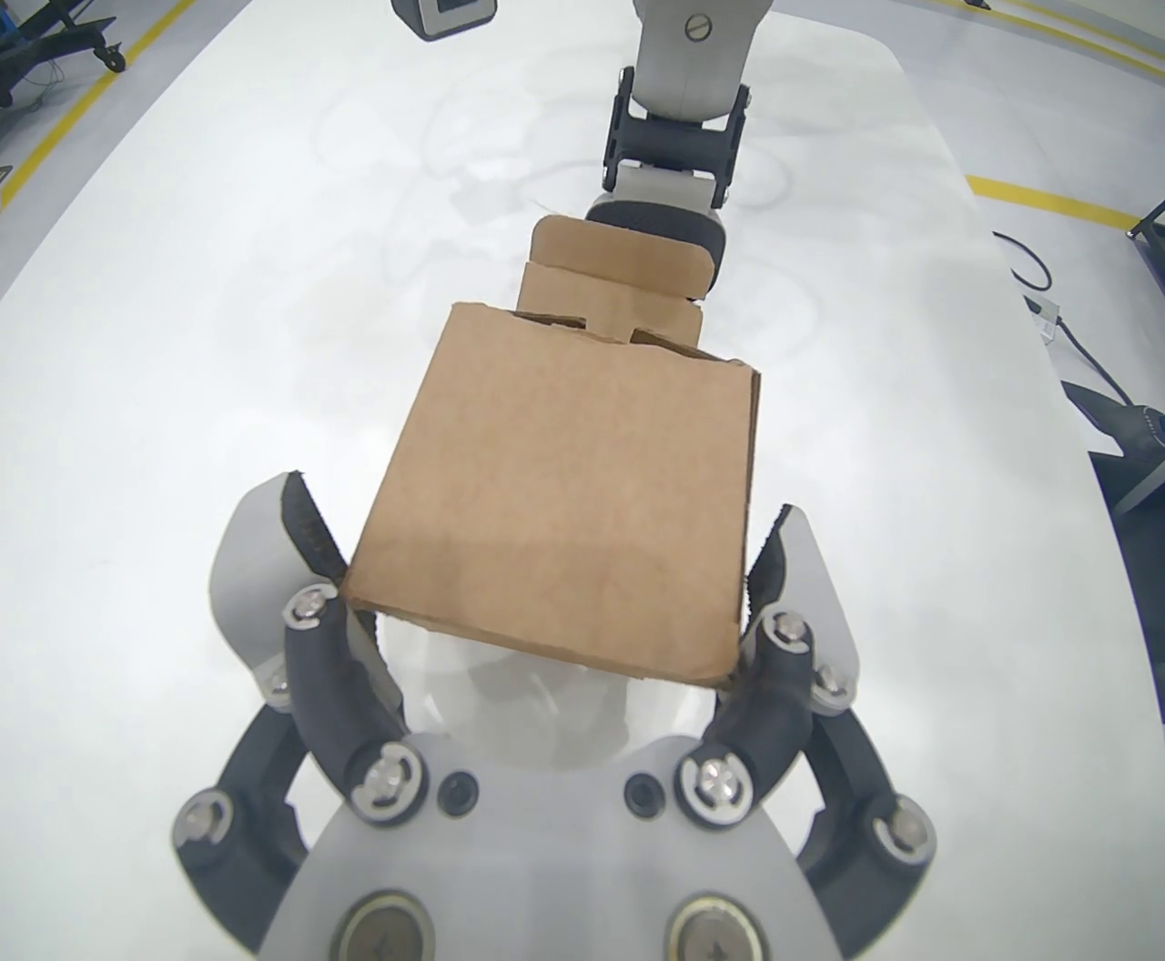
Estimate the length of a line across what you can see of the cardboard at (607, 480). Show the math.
Actual size ≈ 8.2 cm
Edges: (402, 432), (746, 513)
Size in the image = sqrt((746 - 402)^2 + (513 - 432)^2) = 353 px
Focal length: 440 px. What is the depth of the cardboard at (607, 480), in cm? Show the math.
Distance = focal length * actual size / size in the image = 440 * 8.2 / 353 = 10.2 cm
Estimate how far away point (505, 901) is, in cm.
4.6
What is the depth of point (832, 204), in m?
0.270
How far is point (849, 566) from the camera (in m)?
0.177
